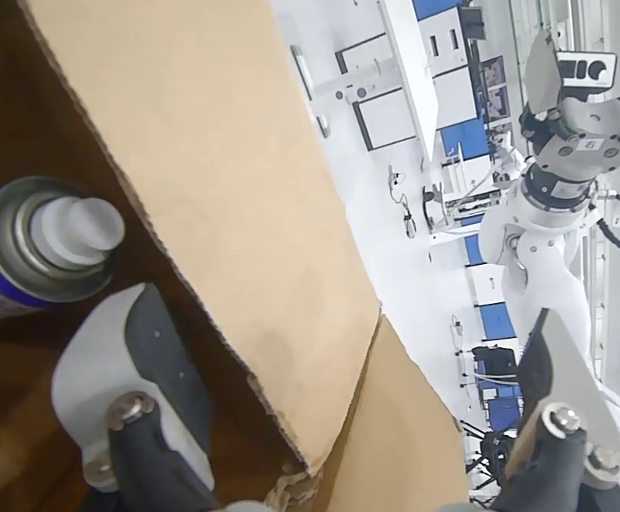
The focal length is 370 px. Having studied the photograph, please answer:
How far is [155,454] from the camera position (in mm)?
72

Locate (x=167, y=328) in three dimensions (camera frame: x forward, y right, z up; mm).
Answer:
(109, -41, -21)

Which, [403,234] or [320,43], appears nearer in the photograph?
[320,43]

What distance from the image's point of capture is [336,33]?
9.096 ft

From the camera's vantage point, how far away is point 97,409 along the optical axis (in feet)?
0.277

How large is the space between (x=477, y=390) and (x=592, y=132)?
5569 millimetres

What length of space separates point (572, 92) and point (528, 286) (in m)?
0.204

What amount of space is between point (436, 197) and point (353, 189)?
2298 mm

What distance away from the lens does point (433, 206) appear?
458.6 centimetres

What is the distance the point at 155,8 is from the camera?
0.119 metres

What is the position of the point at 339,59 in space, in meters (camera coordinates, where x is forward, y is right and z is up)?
(2.735, 0.210, 1.393)

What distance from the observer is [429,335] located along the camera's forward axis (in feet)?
12.055

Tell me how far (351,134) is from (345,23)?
0.978 meters

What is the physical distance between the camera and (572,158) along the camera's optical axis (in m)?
0.298

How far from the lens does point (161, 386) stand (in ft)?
0.290

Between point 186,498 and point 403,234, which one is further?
point 403,234

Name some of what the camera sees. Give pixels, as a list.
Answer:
- box (222, 114)

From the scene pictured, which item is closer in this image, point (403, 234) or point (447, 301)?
point (403, 234)
